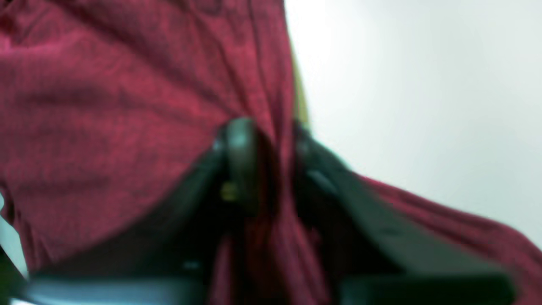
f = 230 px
Find out if the spot at (305, 34) is farther than 8 cm from the camera
(1) No
(2) Yes
=> (2) Yes
What's the distance from my viewpoint to the spot at (190, 13)?
(1) 12.2 cm
(2) 26.0 cm
(3) 5.7 cm
=> (1) 12.2 cm
How far is the spot at (190, 13) located from the spot at (488, 93)?
(1) 66.3 cm
(2) 30.6 cm
(3) 14.1 cm
=> (3) 14.1 cm
what's the real distance the spot at (488, 73) to the spot at (305, 34)
(1) 7.7 cm
(2) 3.7 cm
=> (1) 7.7 cm
Compared with the spot at (488, 93), is the spot at (145, 178) closer to the camera?
(1) No
(2) Yes
=> (1) No
I'd like the distance from the camera to the spot at (329, 89).
(1) 5.5 cm
(2) 11.0 cm
(3) 2.7 cm
=> (2) 11.0 cm
